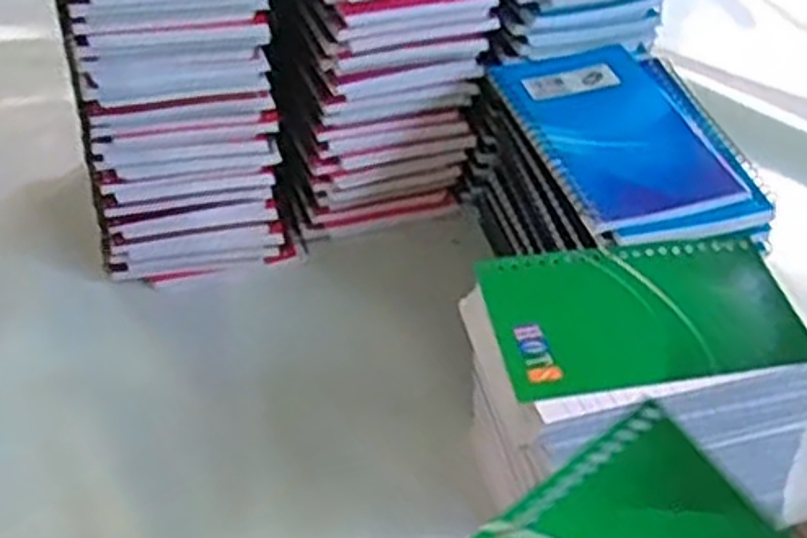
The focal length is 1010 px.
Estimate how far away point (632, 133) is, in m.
0.490
